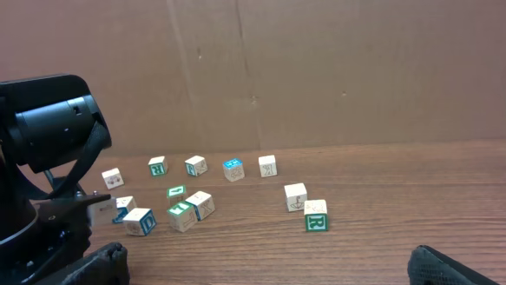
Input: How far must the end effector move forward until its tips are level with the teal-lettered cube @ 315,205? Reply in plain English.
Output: For the fingertips to be even with the teal-lettered cube @ 315,205, the arm must advance 24.7 cm.
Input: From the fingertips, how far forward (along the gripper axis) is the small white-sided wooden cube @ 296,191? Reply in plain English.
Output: Projected onto the approach axis, the distance from the fingertips to the small white-sided wooden cube @ 296,191 comes to 28.7 cm.
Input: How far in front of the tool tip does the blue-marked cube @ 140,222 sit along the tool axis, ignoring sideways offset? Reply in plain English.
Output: Projected onto the approach axis, the distance from the fingertips to the blue-marked cube @ 140,222 comes to 25.8 cm.
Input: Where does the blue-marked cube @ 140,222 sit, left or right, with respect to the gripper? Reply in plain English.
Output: The side of the gripper that the blue-marked cube @ 140,222 is on is the left.
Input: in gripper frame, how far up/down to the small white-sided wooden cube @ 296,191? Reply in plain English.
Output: For the arm to point straight at the small white-sided wooden cube @ 296,191, its up/down shift in the end effector's frame is 15.2 cm down.
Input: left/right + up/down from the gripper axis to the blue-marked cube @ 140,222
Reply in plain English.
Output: The in-plane displacement from the gripper axis to the blue-marked cube @ 140,222 amounts to 19.9 cm left and 18.7 cm down.
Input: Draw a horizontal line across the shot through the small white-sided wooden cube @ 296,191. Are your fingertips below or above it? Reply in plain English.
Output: The fingertips appear below the small white-sided wooden cube @ 296,191 in the shot.
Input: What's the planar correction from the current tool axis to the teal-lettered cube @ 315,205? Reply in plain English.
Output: In gripper coordinates, pointing the fingers straight at the teal-lettered cube @ 315,205 calls for a shift of 5.3 cm right and 14.9 cm down.
